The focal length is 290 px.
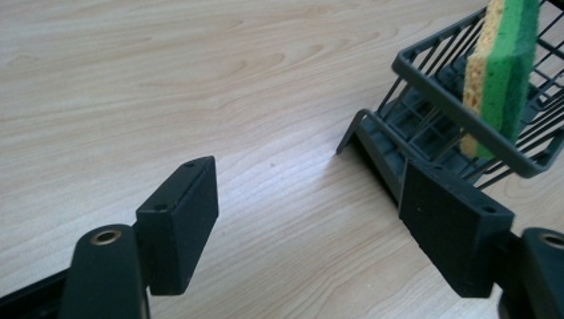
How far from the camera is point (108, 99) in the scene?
0.234 metres

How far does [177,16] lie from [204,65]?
78mm

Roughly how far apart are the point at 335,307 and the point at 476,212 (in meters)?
0.145

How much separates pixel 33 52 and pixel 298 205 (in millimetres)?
260

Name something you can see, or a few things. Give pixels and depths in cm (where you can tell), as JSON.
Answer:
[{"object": "basket", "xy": [426, 73]}, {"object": "sponge", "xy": [504, 63], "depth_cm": 15.5}]

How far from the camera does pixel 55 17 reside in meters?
0.270

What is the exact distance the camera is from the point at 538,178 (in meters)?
0.271

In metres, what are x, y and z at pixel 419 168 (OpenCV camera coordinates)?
(0.042, 0.003, 0.088)

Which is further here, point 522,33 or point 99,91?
point 99,91

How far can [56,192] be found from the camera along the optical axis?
0.622 feet

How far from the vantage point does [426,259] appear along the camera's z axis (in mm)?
211

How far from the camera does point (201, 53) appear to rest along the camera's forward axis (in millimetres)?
280

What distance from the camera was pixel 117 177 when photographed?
202 millimetres

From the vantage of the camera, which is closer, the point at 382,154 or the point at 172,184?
the point at 172,184

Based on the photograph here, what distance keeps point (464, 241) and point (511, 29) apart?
0.602ft

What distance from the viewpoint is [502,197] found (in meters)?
0.253

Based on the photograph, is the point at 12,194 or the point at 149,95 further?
the point at 149,95

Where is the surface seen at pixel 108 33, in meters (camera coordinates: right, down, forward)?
(-0.165, -0.120, 0.272)
